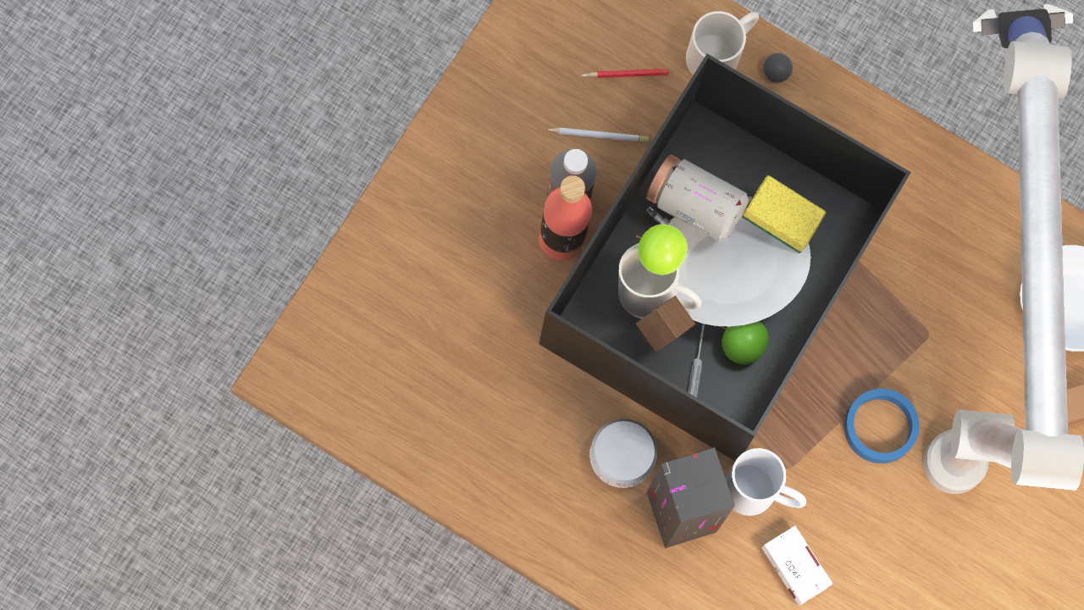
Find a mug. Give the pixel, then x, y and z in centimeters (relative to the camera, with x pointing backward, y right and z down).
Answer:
(649, 286), at (-343.0, 13.8, -2.4)

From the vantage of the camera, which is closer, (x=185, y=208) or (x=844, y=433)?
(x=844, y=433)

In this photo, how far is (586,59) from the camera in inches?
140.07

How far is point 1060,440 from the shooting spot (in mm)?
2883

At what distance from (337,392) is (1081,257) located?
0.991 m

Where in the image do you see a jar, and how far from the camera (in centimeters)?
(697,197), 338.9 centimeters

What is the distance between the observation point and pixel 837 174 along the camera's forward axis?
3495 mm

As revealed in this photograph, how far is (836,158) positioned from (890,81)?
3.570 ft

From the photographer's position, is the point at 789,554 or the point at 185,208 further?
the point at 185,208

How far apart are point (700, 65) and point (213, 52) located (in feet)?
4.298

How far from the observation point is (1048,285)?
2.959 m

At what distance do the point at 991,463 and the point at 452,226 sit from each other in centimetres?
76.6

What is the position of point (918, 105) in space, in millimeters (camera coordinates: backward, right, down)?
(-4491, 636, -337)

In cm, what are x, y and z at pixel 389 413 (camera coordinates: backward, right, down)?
(-342.3, -19.6, 13.9)

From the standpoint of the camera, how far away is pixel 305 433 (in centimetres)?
341.1

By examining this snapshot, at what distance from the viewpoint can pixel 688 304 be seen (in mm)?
3396

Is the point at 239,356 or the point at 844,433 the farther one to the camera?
the point at 239,356

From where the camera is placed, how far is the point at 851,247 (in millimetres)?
3508

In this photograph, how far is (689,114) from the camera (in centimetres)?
354.3
